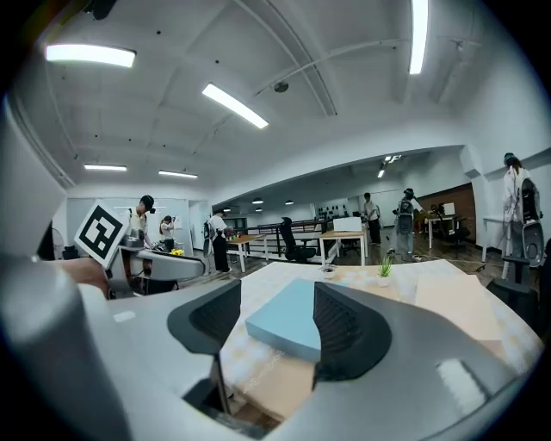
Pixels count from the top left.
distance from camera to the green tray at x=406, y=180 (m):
Not visible.
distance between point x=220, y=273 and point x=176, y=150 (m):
3.9
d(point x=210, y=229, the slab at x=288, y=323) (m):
3.3
